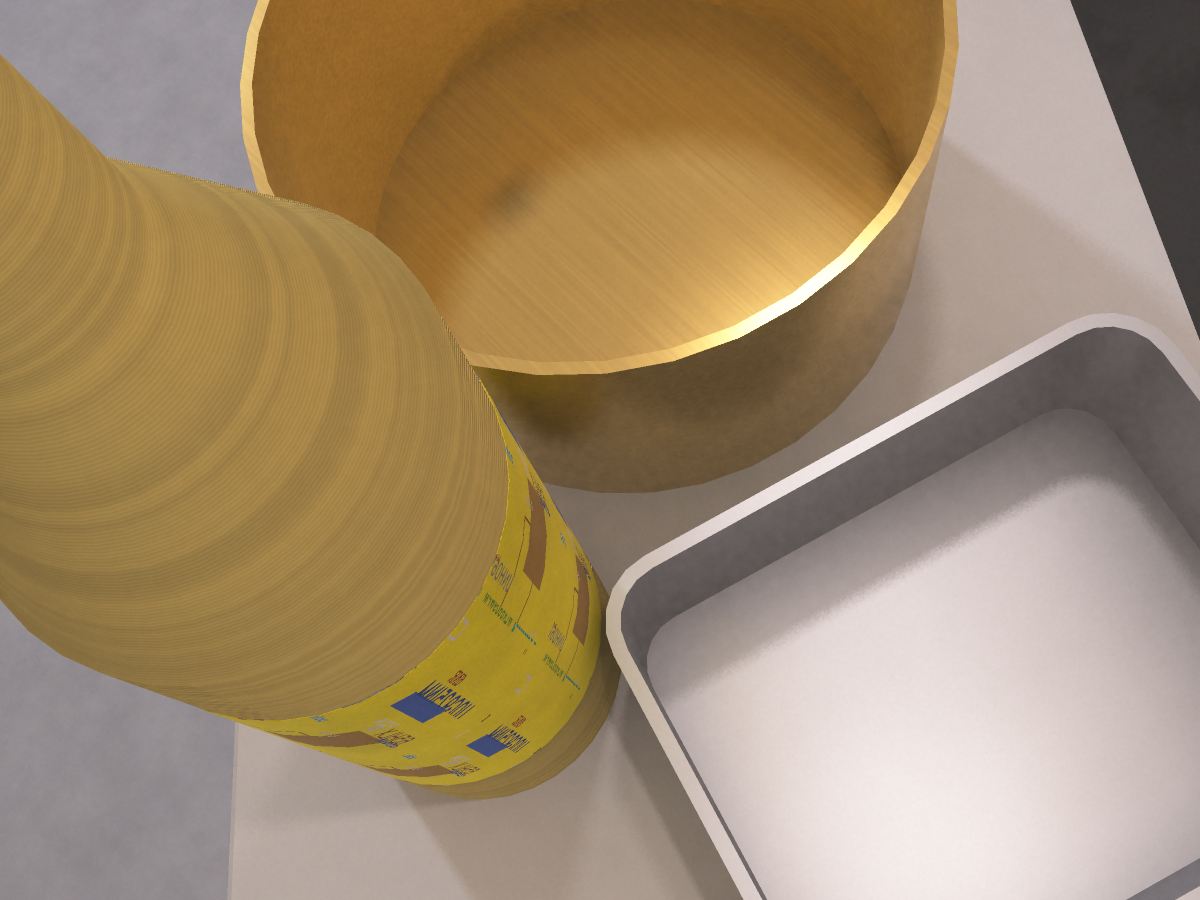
nearest pick (pixel [411, 255], pixel [894, 737]): pixel [894, 737]
pixel [1147, 2] distance from viewpoint (cm): 41.2
pixel [740, 637] z-depth (cm): 36.5
